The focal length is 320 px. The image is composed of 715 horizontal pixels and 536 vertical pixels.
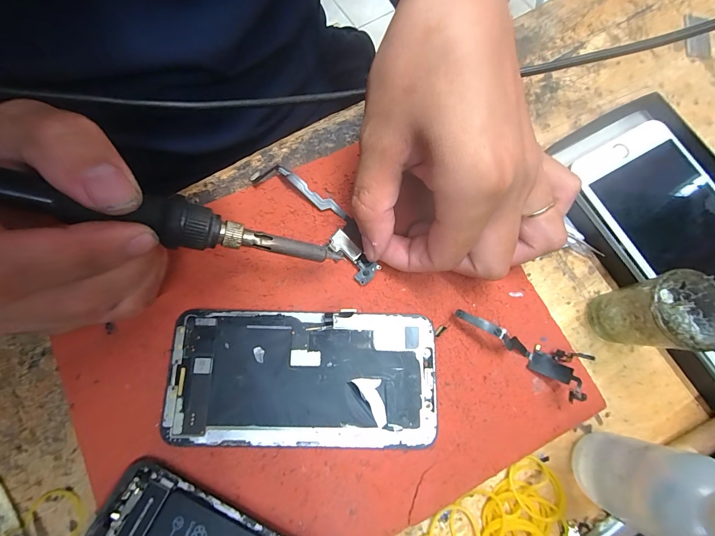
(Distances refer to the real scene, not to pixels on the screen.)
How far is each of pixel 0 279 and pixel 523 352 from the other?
21.9 cm

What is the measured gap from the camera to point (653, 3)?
0.823 ft

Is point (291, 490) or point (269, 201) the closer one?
point (291, 490)

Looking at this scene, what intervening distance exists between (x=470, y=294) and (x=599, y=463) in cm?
9.5

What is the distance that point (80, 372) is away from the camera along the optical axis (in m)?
0.17

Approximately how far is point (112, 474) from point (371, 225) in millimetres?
178

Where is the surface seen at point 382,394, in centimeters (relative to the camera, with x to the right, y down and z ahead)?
(1.3, 6.7, 17.1)

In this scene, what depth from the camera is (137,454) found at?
16.2cm

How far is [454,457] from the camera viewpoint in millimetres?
167

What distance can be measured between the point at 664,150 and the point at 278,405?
28.7 cm

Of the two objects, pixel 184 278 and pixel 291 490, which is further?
pixel 184 278

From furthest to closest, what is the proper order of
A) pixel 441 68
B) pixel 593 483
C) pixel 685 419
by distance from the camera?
pixel 685 419
pixel 593 483
pixel 441 68

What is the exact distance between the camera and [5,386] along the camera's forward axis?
17.3 cm

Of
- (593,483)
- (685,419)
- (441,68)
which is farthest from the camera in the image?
(685,419)

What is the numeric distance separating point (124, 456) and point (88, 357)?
0.06 meters

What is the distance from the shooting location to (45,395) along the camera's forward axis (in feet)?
0.57

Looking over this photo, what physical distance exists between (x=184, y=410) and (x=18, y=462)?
88 mm

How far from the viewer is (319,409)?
16.8 centimetres

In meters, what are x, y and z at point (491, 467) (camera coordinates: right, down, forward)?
(0.069, 0.102, 0.166)

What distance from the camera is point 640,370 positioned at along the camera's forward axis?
18.3 centimetres

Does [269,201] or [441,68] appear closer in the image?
[441,68]

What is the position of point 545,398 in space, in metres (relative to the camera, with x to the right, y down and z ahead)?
(0.102, 0.070, 0.175)

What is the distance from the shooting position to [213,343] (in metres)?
0.17
